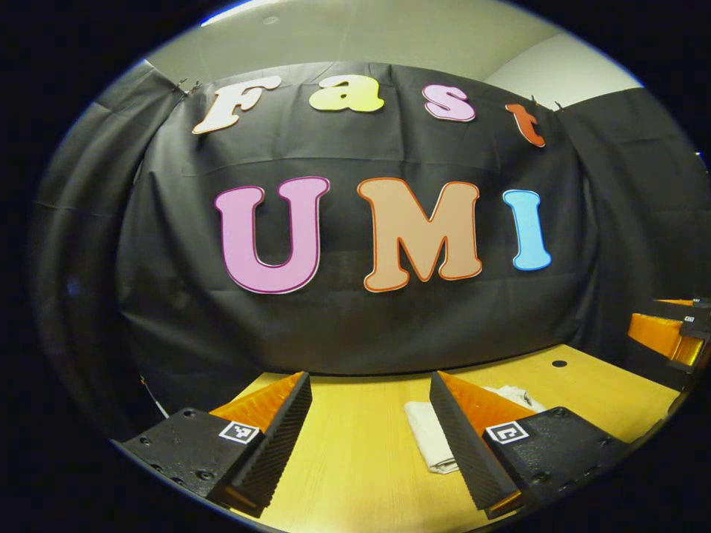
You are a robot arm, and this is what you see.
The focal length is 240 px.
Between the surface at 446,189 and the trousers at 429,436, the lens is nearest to the trousers at 429,436.
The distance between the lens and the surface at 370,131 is 51 cm.
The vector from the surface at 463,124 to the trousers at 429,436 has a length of 92 cm.
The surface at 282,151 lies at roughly 49 cm from the camera.
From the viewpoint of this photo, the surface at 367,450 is 33 cm away.
